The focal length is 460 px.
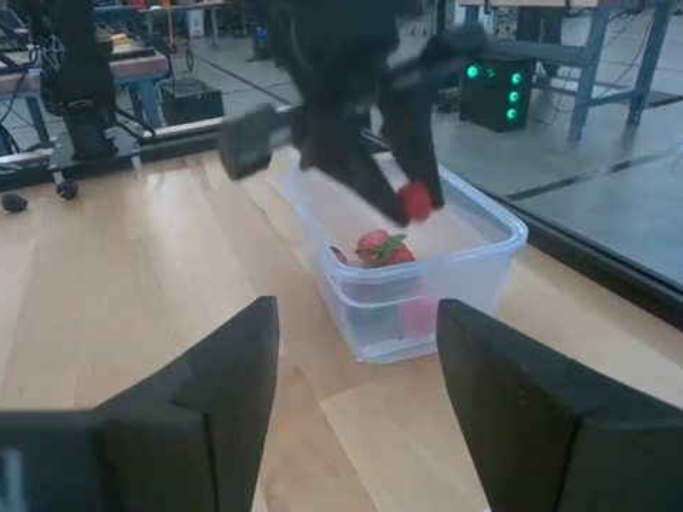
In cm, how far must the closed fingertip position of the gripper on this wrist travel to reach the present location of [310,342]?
22.7

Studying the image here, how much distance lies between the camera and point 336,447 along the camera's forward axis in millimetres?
257

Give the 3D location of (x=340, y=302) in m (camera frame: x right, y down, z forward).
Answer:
(-0.001, 0.026, 0.265)

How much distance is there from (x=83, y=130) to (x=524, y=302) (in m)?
0.602

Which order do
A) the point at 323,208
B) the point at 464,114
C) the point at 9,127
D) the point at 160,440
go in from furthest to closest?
the point at 464,114, the point at 9,127, the point at 323,208, the point at 160,440

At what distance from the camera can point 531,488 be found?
0.232 ft

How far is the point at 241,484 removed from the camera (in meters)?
0.079

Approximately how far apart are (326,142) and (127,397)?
23.9 centimetres

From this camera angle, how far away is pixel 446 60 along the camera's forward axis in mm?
297

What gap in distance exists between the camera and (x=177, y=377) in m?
0.067

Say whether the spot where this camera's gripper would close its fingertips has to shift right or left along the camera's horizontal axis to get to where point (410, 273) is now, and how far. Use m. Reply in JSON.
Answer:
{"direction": "right", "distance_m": 0.034}

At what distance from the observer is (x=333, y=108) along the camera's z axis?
272 mm

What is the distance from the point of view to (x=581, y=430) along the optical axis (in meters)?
0.059

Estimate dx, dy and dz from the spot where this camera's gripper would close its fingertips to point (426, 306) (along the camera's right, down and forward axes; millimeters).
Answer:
(46, 12, 169)

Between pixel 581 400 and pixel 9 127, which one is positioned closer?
pixel 581 400

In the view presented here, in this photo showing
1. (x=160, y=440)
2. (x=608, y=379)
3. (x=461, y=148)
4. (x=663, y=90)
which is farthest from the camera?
(x=663, y=90)

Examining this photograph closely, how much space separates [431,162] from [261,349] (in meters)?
0.236

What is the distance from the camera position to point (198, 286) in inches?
15.40

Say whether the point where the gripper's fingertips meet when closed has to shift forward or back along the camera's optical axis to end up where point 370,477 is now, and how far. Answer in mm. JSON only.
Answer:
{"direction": "forward", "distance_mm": 133}

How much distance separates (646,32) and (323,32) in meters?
4.249

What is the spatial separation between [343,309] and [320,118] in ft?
0.369

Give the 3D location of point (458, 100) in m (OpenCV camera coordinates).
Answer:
(0.923, -1.234, 3.727)

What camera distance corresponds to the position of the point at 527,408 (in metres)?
0.071

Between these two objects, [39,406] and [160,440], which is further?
[39,406]

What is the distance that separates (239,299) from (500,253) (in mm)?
204

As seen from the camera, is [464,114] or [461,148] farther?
[464,114]

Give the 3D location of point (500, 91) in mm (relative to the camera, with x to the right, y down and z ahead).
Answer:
(1154, -1203, 3455)
